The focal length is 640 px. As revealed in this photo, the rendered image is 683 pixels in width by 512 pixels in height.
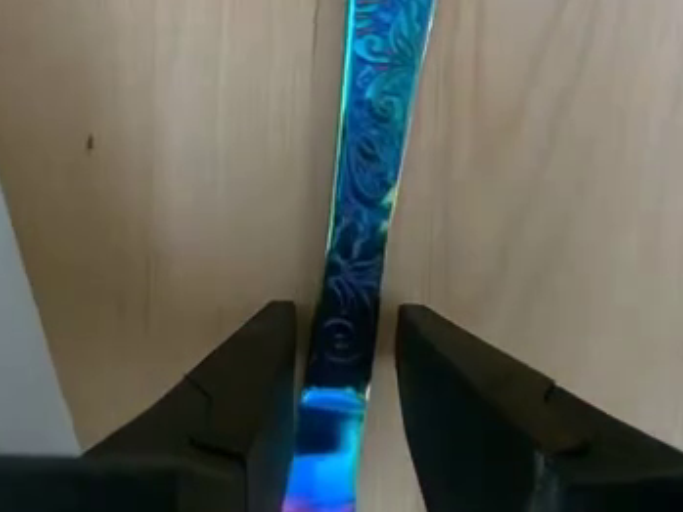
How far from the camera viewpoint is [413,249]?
4.25 inches

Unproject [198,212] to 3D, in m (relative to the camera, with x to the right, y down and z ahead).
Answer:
(-0.024, -0.007, 0.103)

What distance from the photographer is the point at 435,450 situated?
8.8 cm

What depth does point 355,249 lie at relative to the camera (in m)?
0.102

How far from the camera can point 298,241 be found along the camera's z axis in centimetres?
10.6

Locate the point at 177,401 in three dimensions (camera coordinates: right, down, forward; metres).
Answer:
(-0.018, 0.016, 0.069)

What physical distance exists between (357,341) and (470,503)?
34 mm

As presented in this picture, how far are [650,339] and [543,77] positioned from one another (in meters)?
0.048

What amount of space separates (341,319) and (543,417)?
1.61 inches

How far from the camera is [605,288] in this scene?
113 millimetres

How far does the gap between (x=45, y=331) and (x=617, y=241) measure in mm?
97

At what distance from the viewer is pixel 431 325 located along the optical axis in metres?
0.097

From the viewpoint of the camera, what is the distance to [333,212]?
0.102 metres

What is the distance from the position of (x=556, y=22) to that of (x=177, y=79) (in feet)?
0.204

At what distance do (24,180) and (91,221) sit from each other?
0.042 ft

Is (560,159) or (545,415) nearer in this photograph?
(545,415)

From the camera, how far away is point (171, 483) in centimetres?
3.6

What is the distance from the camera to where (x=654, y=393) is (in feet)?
0.382

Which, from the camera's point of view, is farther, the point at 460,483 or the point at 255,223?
the point at 255,223

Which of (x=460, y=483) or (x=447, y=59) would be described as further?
(x=447, y=59)

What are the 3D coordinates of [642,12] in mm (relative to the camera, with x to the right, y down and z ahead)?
(48, -40, 106)
